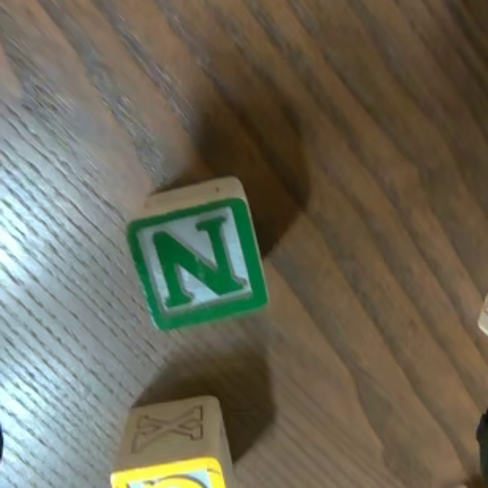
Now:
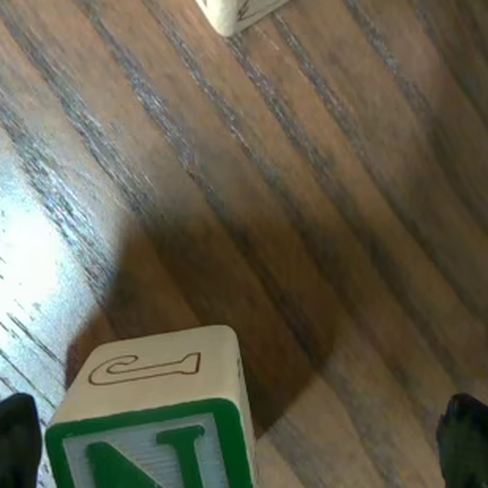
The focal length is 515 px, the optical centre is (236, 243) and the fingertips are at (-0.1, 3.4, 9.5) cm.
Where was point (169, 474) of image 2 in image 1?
[205, 250]
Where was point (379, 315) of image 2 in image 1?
[341, 164]
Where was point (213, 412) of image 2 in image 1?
[231, 206]
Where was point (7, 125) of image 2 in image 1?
[72, 41]
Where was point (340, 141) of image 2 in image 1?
[305, 38]
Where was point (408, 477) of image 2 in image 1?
[370, 286]
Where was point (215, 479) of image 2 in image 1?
[234, 253]
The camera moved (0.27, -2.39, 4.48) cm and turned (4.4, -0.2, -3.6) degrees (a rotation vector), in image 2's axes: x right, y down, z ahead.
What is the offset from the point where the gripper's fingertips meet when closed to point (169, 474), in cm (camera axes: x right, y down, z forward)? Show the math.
In image 1: (205, 250)
Lens distortion: small
Corrected for the turn = (205, 250) rotated by (-4.4, 0.2, 3.6) degrees = (205, 288)
Disparity in y = 288 - 474 = -186 px
Pixels from centre = 288 - 243 = 45 px
Depth = (focal length × move down - pixels from centre × move ahead) / disparity = (515 × (-2.39) - 45 × 4.48) / (-186) = (-1230.85 - 201.6) / (-186) = -1432.45 / (-186) = 7.7 cm
Right of the camera = (x - centre x) × depth / focal length = (169 - 236) × 7.7 / 515 = -1.0 cm
Down from the camera = (y - centre y) × depth / focal length = (474 - 243) × 7.7 / 515 = 3.5 cm
Offset = (right, down, depth) - fingertips = (-1.0, 3.5, 7.7) - (-0.1, 3.4, 9.5) = (-0.9, 0.1, -1.8) cm
Is that point where the fingertips would close? yes
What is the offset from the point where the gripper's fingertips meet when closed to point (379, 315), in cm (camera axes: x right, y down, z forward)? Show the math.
In image 1: (341, 164)
Lens distortion: small
Corrected for the turn = (341, 164) rotated by (-4.4, 0.2, 3.6) degrees = (345, 211)
Disparity in y = 211 - 315 = -104 px
Pixels from centre = 211 - 243 = -32 px
Depth = (focal length × move down - pixels from centre × move ahead) / disparity = (515 × (-2.39) - (-32) × 4.48) / (-104) = (-1230.85 - (-143.36)) / (-104) = -1087.49 / (-104) = 10.5 cm
Right of the camera = (x - centre x) × depth / focal length = (379 - 236) × 10.5 / 515 = 2.9 cm
Down from the camera = (y - centre y) × depth / focal length = (315 - 243) × 10.5 / 515 = 1.5 cm
Offset = (right, down, depth) - fingertips = (2.9, 1.5, 10.5) - (-0.1, 3.4, 9.5) = (3.0, -1.9, 1.0) cm
Is that point where the fingertips would close? no
